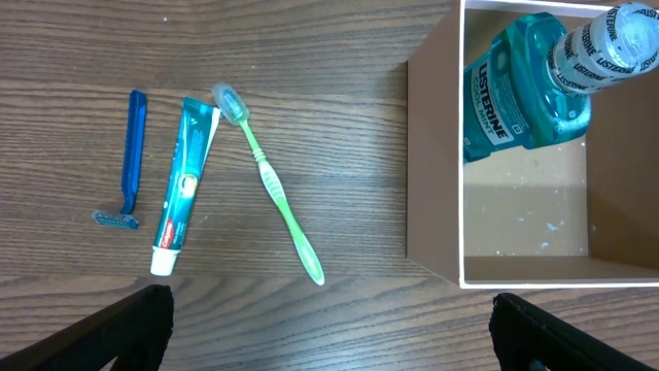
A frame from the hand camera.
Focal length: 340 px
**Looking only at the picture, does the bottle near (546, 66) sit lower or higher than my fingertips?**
In the picture, the bottle near (546, 66) appears higher than the fingertips.

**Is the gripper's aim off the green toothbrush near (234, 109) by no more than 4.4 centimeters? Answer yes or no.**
No

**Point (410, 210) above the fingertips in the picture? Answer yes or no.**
Yes.

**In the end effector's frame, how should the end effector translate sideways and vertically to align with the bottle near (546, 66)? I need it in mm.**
Go 117 millimeters to the right and 52 millimeters up.

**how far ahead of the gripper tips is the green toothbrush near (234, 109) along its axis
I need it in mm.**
201 millimeters.

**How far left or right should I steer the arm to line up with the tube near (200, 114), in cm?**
Looks like 10.7 centimeters to the left.

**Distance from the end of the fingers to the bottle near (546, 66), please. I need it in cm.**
17.6 centimeters away.

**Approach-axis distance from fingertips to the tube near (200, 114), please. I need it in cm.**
20.3 centimeters from the fingertips.

